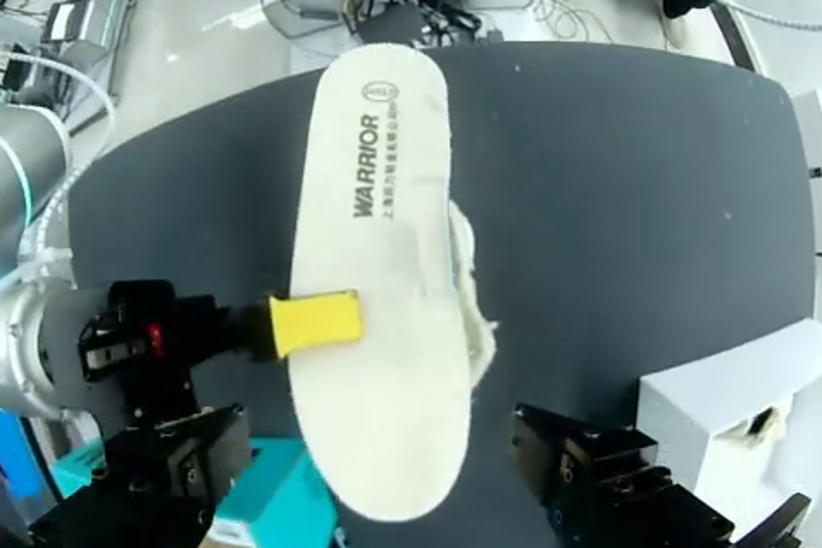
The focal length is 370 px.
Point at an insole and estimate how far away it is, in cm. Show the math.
Location: (378, 293)
Endpoints: (292, 283), (455, 283)
Size in pixels = 455 - 292 = 163 px
Physical size ≈ 7.4 cm
Depth = focal length * physical size / size in pixels = 370 * 7.4 / 163 = 16.8 cm
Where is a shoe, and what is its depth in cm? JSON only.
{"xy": [467, 286], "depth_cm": 28.0}
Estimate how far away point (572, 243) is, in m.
0.319
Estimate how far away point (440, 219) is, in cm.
15.6
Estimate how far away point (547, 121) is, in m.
0.308
